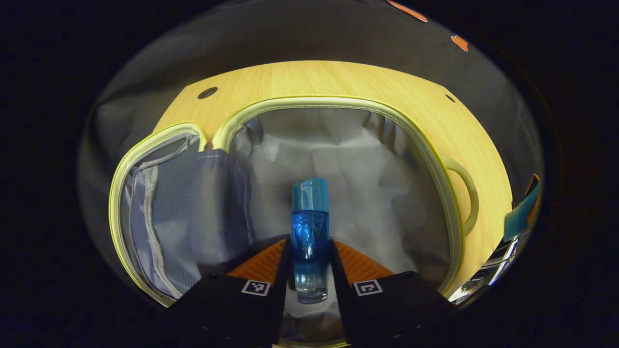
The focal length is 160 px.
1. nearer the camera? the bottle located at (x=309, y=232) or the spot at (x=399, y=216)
The bottle located at (x=309, y=232).
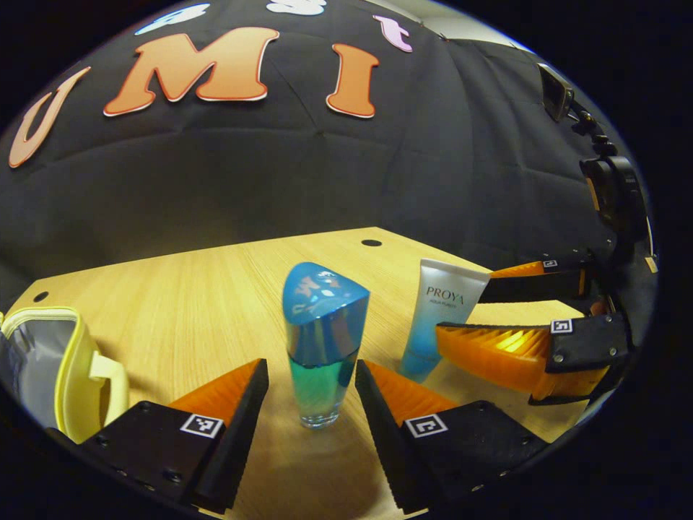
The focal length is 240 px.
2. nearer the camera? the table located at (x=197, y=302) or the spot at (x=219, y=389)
The spot at (x=219, y=389).
